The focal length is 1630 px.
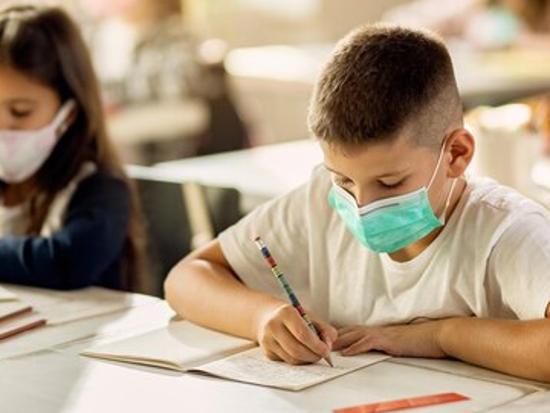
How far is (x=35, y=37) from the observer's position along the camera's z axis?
8.56ft

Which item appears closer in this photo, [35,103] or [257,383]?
[257,383]

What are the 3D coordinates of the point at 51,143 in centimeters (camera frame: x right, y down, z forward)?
(-36, -10, 263)

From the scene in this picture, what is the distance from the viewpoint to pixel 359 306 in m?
2.14

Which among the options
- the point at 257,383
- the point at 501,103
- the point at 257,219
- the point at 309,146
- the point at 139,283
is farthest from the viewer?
the point at 501,103

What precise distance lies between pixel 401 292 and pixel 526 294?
0.65 ft

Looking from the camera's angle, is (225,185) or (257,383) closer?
(257,383)

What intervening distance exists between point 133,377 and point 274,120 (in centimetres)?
488

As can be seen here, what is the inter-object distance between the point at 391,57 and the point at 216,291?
399 millimetres

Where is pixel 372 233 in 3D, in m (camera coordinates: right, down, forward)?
(0.12, 0.03, 2.00)

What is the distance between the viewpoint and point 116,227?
101 inches

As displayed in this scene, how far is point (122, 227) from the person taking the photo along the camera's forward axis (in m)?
2.58

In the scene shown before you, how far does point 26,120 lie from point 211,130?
2.21 m

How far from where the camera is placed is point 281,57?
541cm

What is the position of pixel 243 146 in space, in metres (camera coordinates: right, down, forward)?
(-0.09, -0.18, 4.92)

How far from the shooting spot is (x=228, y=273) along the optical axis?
7.38ft

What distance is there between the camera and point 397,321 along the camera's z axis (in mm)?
2092

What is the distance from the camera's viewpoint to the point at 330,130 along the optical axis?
6.43 ft

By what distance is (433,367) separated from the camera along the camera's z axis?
1.96 m

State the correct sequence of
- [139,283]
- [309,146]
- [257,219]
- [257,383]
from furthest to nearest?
1. [309,146]
2. [139,283]
3. [257,219]
4. [257,383]

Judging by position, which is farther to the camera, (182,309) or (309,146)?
(309,146)

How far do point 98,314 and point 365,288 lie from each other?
378 mm

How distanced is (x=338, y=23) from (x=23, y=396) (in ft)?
17.0
